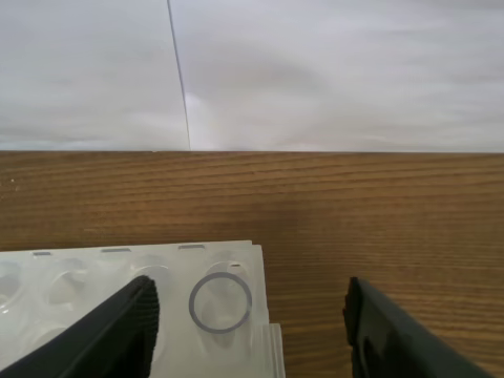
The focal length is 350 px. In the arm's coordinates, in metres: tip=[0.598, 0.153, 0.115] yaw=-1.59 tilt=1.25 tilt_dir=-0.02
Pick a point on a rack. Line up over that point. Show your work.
Rack: pixel (43, 314)
Going straight down, the gripper lands at: (250, 343)
Offset right in the picture ≈ -0.079 m
Offset up in the picture ≈ 0.007 m
Picture right, in the arm's axes = (cos(yaw), sin(yaw)) = (cos(-1.59), sin(-1.59)) = (-0.019, -1.000)
Picture up, in the arm's axes = (-sin(yaw), cos(yaw)) = (1.000, -0.019)
Move = offset right × picture right + offset up × picture up = -0.079 × (-0.019, -1.000) + 0.007 × (1.000, -0.019) = (0.009, 0.079) m
Target = tip + move = (0.598, 0.153) + (0.009, 0.079) = (0.607, 0.232) m
Distance to move = √(0.009² + 0.079²) = 0.080 m
Lined up before the move (within 0.02 m)? 0.080 ≥ 0.02, so no
